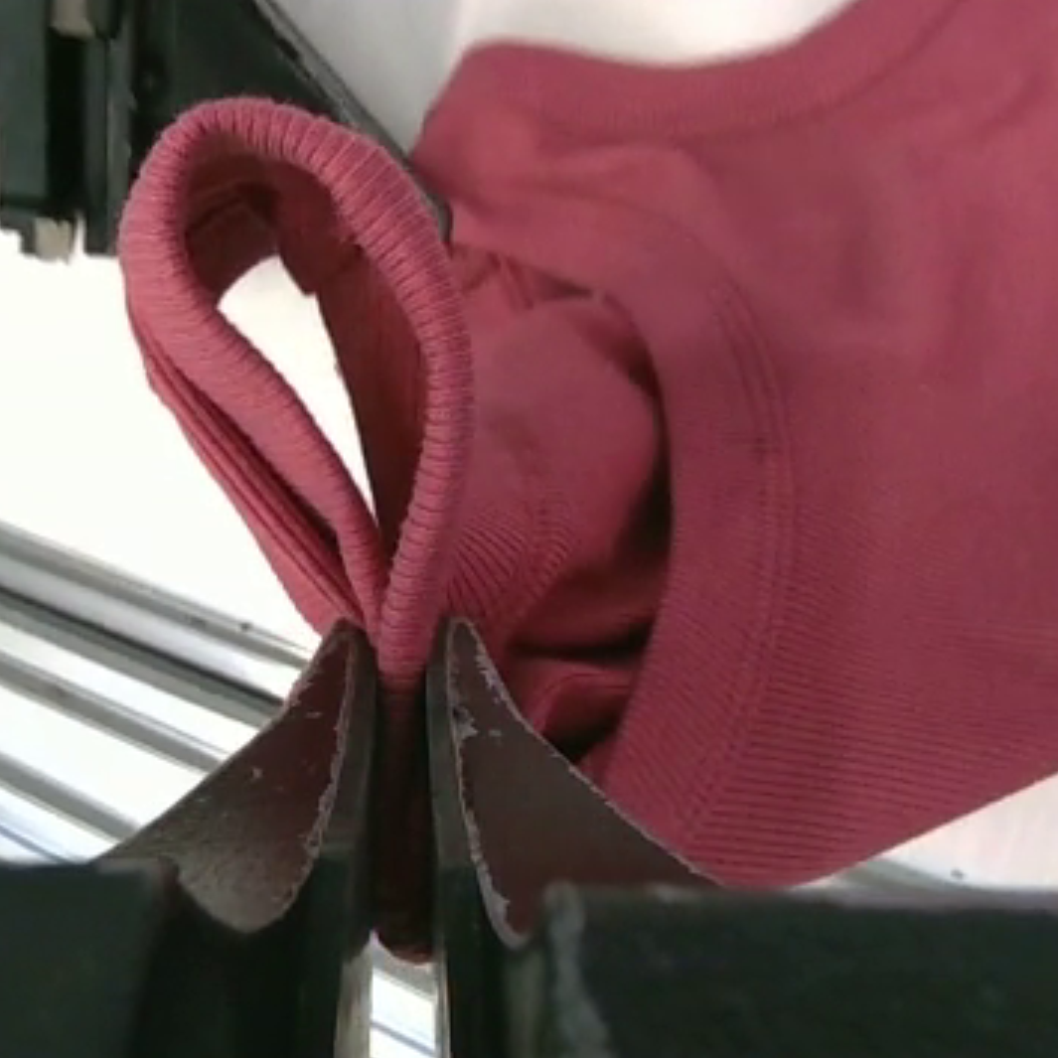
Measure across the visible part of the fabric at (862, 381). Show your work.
Physical span ≈ 16.4 cm
Edge pixels: (745, 59), (1012, 789)
Span in pixels = √((1012 - 745)² + (789 - 59)²) = 777 px
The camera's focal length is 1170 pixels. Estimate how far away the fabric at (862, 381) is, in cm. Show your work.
Distance from the camera = focal length × physical span / span in pixels = 1170 × 16.4 / 777 = 24.7 cm
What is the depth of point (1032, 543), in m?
0.219
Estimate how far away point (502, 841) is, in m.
0.081
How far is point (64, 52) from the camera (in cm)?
23.1
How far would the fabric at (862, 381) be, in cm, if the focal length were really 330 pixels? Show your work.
Distance from the camera = focal length × physical span / span in pixels = 330 × 16.4 / 777 = 7.0 cm
